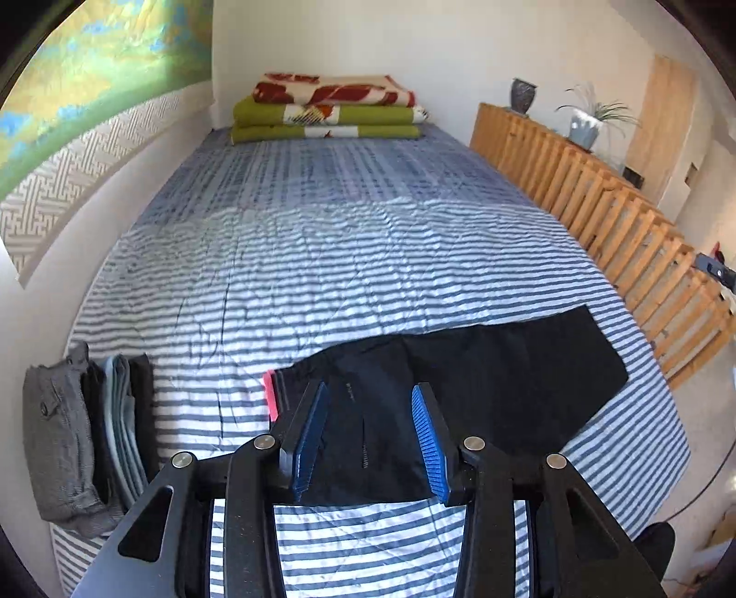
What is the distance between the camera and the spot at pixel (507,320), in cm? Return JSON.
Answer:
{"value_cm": 47.8}
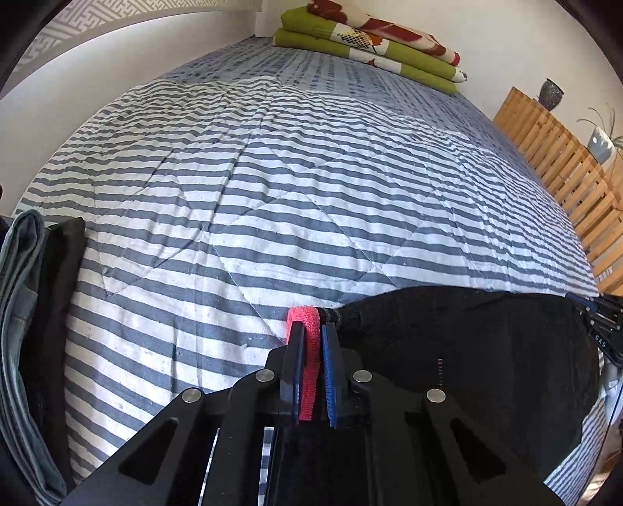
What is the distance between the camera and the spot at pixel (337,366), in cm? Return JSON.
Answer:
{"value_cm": 8.3}
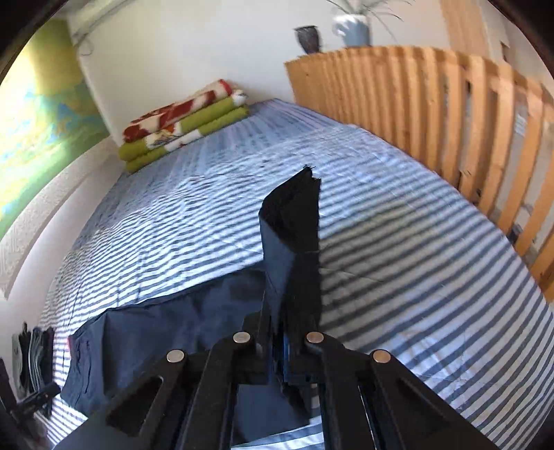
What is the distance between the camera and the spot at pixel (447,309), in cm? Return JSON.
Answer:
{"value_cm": 17.6}
